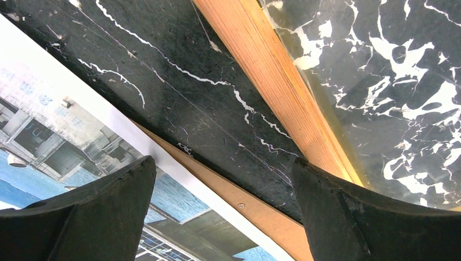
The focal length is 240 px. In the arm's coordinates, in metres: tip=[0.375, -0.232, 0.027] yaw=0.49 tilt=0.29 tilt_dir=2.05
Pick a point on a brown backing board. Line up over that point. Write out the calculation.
Brown backing board: at (277, 225)
Going straight down, the gripper lands at: (222, 154)
Error right in the image: about 0.046 m
Error up in the image: about -0.075 m
Image right, in the arm's axes = (cos(yaw), sin(yaw)) = (cos(0.49), sin(0.49)) = (0.882, 0.471)
Image up, in the arm's axes = (-sin(yaw), cos(yaw)) = (-0.471, 0.882)
Move = error right * image right + error up * image up = 0.046 * (0.882, 0.471) + (-0.075) * (-0.471, 0.882) = (0.076, -0.044) m
New position = tip + move = (0.375, -0.232) + (0.076, -0.044) = (0.451, -0.276) m
Distance to move = sqrt(0.076^2 + (-0.044)^2) = 0.088 m
Lined up before the move (within 0.02 m)? 0.088 >= 0.02, so no
